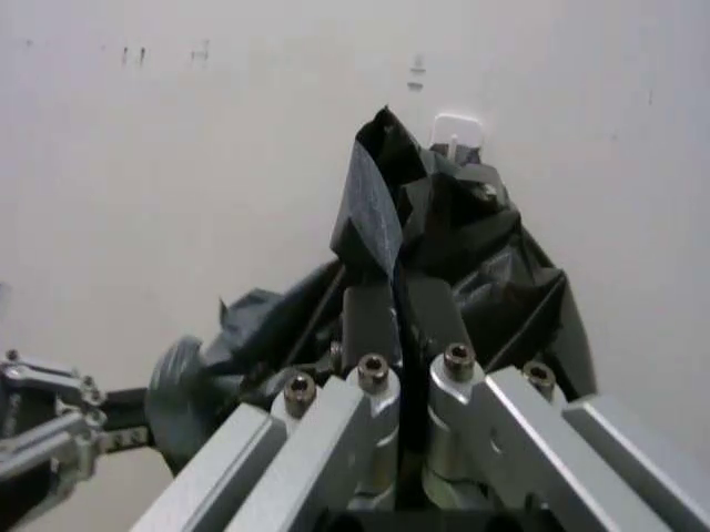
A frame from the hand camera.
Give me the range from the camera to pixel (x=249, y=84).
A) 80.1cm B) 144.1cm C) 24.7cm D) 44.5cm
D)
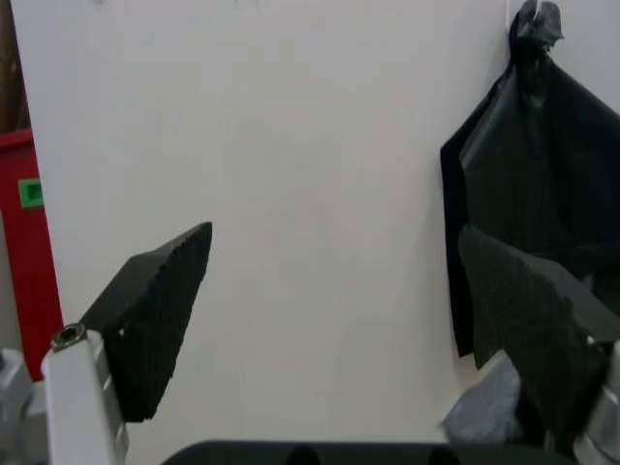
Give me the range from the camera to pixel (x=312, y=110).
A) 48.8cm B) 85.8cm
A)
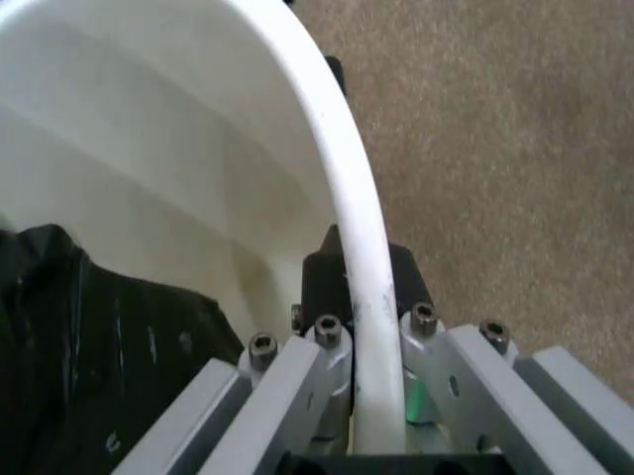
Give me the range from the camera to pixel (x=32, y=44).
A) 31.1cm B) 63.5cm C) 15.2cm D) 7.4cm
C)
